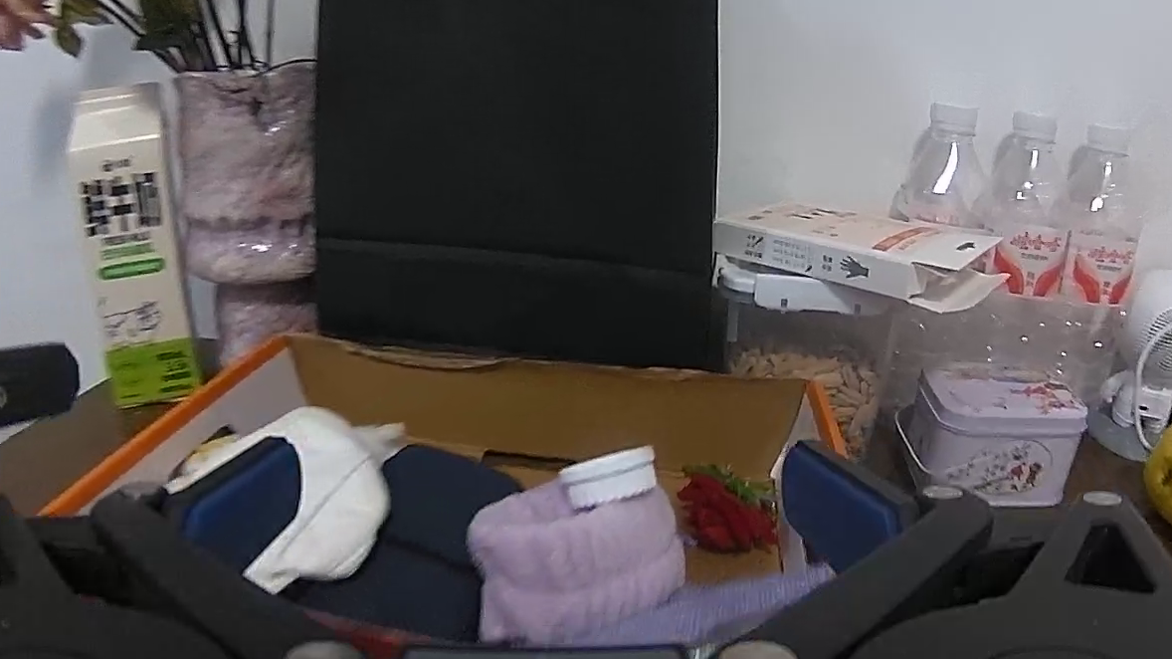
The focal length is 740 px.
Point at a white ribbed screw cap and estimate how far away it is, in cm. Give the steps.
Pixel: (607, 475)
Opposite edges: (565, 492), (654, 466)
Size in the image = √((654 − 565)² + (492 − 466)²) = 93 px
Real size ≈ 3.8 cm
Distance = focal length × real size ÷ size in the image = 740 × 3.8 ÷ 93 = 30.2 cm
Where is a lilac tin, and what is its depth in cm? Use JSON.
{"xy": [996, 435], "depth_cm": 36.3}
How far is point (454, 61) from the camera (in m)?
0.422
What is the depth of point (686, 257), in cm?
40.6
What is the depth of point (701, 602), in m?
0.240
